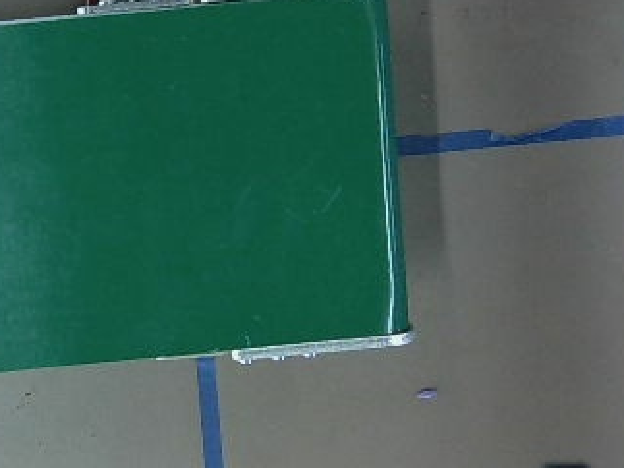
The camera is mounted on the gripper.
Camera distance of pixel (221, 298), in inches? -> Around 15.5 in.
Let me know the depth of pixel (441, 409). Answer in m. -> I'd say 0.491 m.
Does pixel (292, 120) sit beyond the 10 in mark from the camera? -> Yes.
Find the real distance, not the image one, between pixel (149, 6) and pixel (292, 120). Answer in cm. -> 7.8 cm or so.
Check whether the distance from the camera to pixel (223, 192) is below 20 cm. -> No.
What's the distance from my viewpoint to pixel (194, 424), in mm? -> Its depth is about 471 mm.
